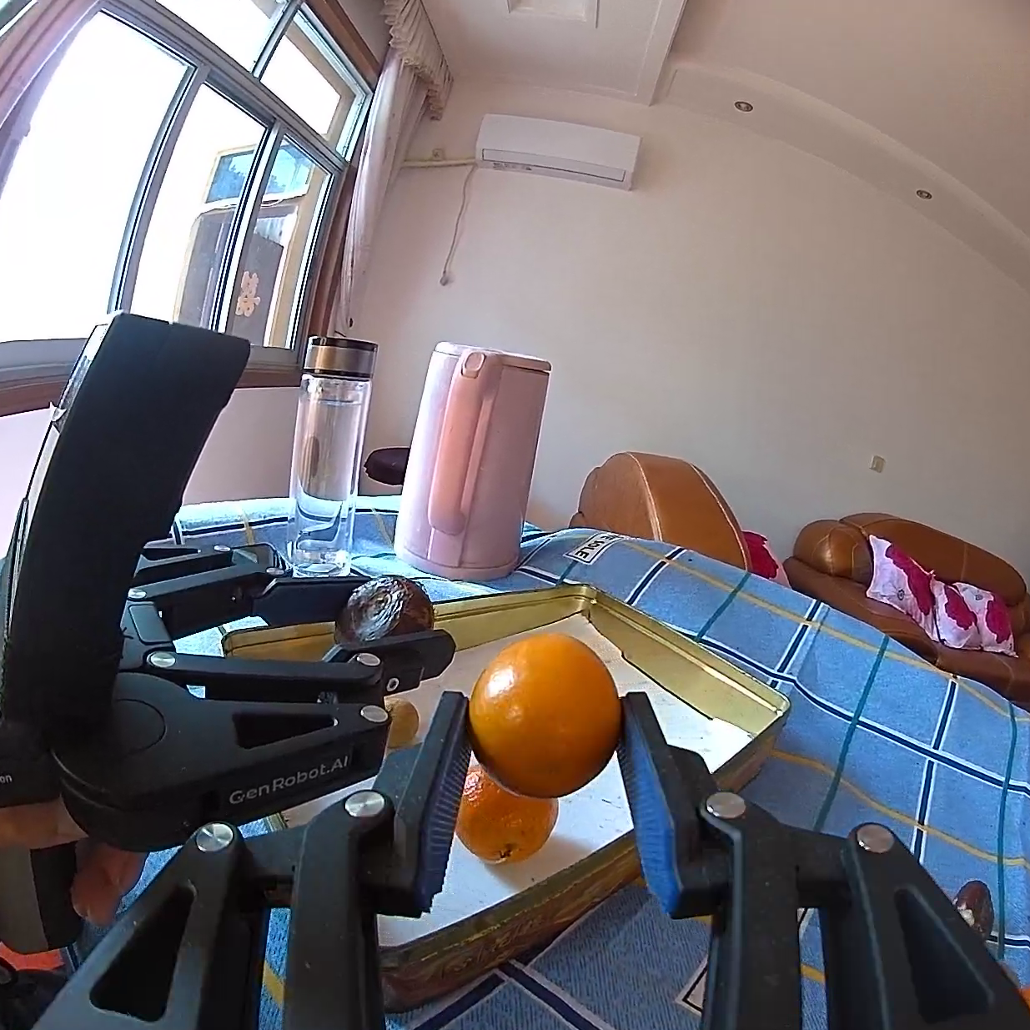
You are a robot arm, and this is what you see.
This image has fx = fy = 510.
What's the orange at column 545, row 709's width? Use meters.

Probably around 0.035 m.

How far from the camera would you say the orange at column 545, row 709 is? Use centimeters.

Approximately 10.4 cm.

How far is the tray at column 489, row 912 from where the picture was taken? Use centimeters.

The tray at column 489, row 912 sits about 12.9 cm away.

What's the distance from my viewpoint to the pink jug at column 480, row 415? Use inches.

Looks like 16.2 in.

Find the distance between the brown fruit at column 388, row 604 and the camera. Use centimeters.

18.6 cm.

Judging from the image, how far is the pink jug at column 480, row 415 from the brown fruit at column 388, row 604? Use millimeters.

roughly 268 mm

